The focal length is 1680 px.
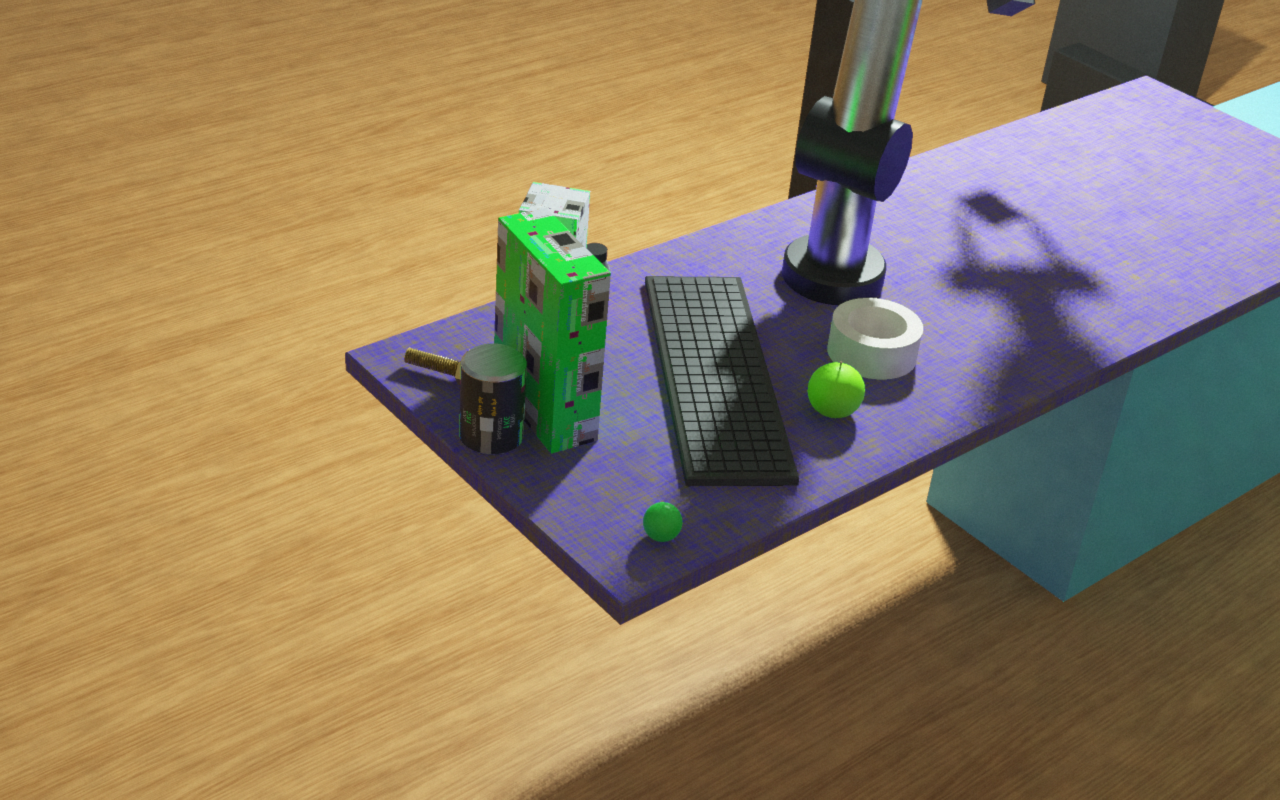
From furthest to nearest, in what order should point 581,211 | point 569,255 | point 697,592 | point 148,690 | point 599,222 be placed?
point 599,222 → point 697,592 → point 148,690 → point 581,211 → point 569,255

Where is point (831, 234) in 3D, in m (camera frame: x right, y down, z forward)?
(0.253, -0.218, 2.210)

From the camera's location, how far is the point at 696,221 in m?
3.879

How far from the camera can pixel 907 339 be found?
2095 mm

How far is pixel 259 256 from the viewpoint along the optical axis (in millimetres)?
3607

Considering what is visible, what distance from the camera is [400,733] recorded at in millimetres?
2533

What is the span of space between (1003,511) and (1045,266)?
0.688 meters

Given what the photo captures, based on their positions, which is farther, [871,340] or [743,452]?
[871,340]

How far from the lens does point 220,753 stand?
2.474 meters

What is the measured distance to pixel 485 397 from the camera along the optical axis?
6.116 ft

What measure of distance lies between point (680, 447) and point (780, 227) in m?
0.574

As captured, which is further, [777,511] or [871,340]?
[871,340]

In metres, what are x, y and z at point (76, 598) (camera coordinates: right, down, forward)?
(-0.913, 0.322, 2.715)

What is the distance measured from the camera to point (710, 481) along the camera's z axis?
6.217 feet

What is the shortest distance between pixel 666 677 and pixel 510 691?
251 mm

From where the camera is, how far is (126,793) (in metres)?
2.400

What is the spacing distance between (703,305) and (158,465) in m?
1.279
